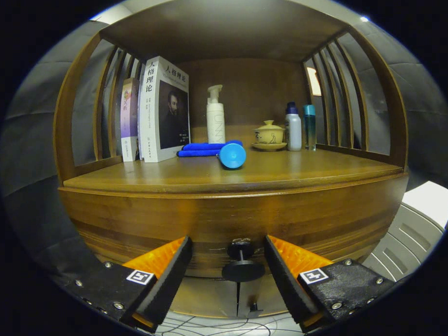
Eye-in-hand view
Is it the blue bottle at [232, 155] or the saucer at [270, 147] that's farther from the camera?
saucer
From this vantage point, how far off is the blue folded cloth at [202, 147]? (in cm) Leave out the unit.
34.3
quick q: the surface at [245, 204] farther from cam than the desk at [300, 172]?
No
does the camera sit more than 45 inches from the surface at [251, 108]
No
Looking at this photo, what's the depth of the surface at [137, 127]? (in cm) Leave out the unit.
32.9
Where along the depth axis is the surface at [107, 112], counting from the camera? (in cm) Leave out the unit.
25.8
